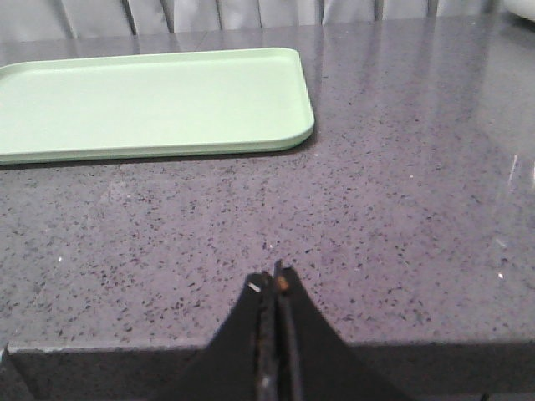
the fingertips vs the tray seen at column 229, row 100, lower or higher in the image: Lower.
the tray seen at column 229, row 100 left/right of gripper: Left.
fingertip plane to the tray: 32 cm.
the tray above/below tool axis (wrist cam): Up by 1 cm.
